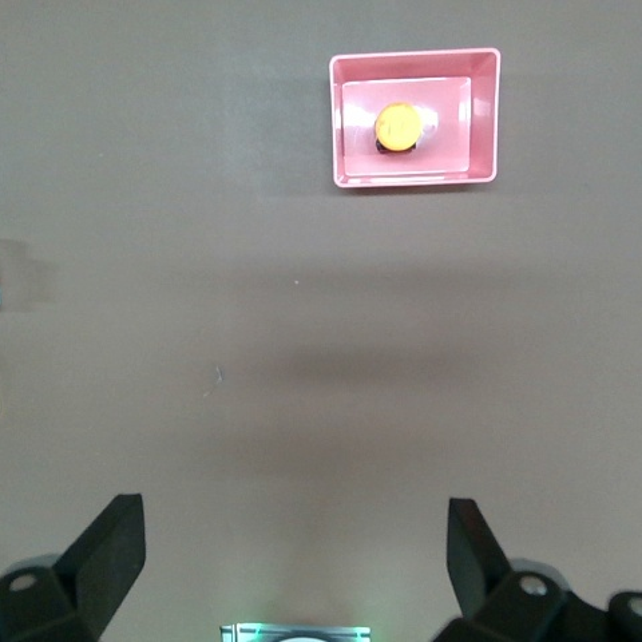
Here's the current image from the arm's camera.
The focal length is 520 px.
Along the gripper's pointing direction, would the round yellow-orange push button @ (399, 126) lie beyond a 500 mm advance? no
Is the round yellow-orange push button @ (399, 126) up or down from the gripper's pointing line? up
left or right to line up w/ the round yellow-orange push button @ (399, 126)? right
